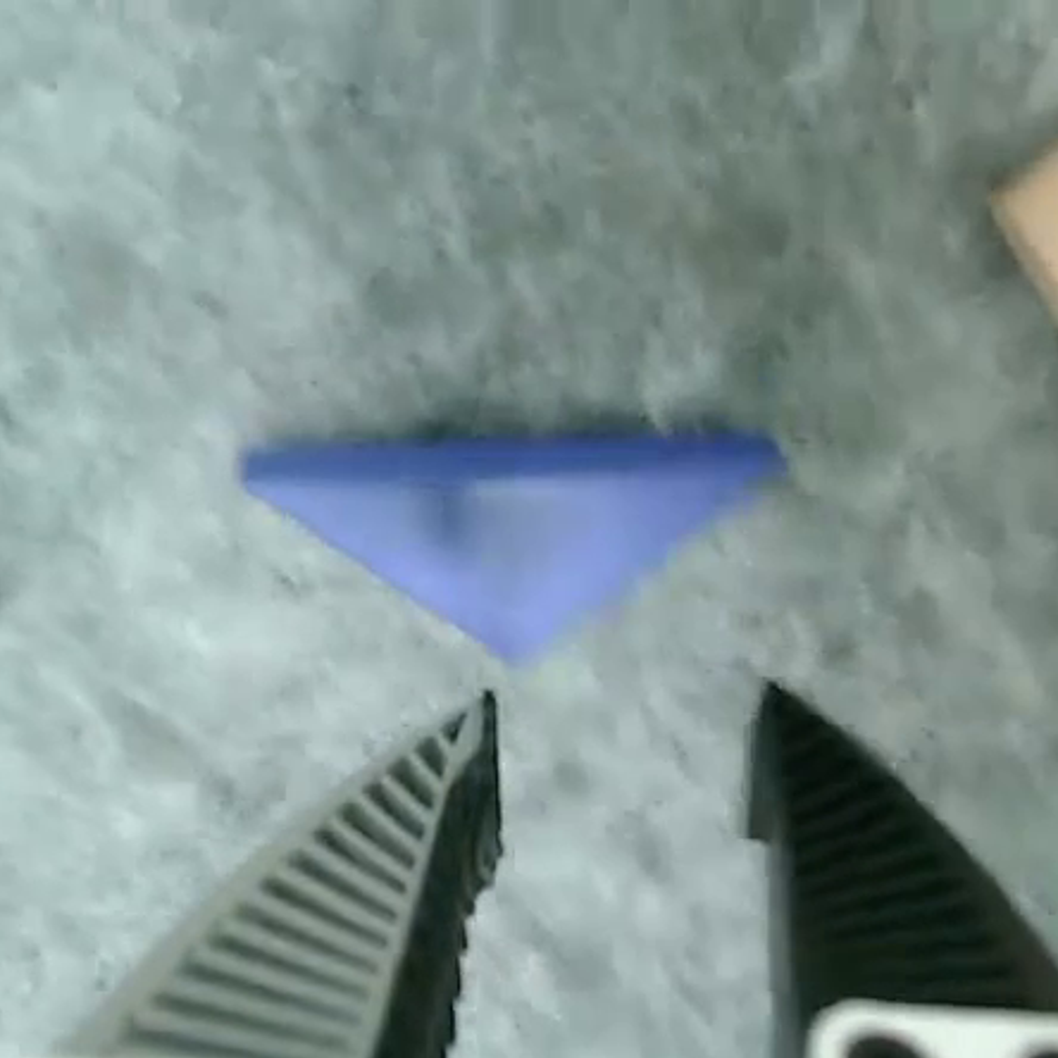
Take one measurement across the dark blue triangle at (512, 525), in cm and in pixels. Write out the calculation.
Physical span ≈ 3.2 cm
Opposite edges: (511, 437), (516, 659)
Span in the image = √((516 - 511)² + (659 - 437)²) = 222 px
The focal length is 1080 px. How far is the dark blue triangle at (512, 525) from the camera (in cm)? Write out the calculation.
Distance from the camera = focal length · physical span / span in the image = 1080 · 3.2 / 222 = 15.6 cm
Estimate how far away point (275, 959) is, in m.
0.086
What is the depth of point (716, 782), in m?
0.174
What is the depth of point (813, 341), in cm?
15.0
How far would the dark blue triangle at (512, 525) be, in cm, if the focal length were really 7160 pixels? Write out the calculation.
Distance from the camera = focal length · physical span / span in the image = 7160 · 3.2 / 222 = 103.2 cm
